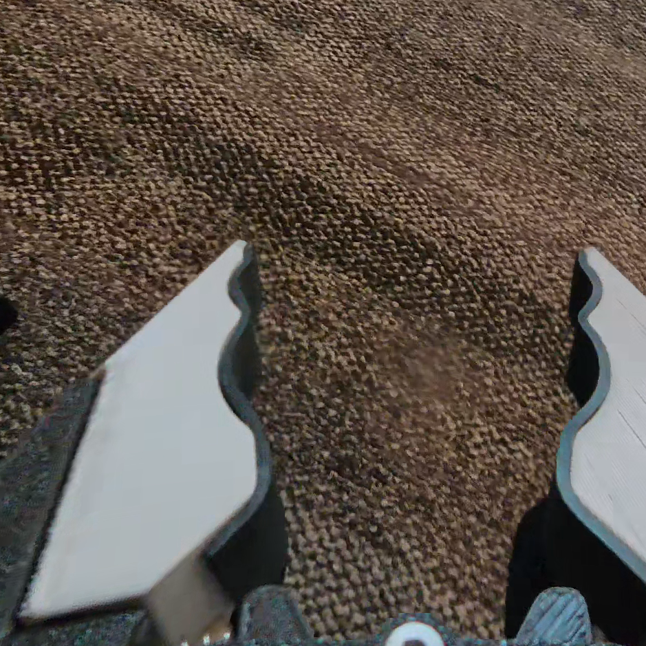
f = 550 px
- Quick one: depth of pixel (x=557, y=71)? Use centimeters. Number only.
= 48.3
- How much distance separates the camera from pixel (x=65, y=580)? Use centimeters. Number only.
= 6.9
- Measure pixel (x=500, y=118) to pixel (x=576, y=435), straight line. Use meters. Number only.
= 0.438
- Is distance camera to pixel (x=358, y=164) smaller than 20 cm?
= No.
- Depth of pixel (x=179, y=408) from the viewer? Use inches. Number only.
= 3.6
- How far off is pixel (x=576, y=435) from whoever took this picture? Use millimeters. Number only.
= 76
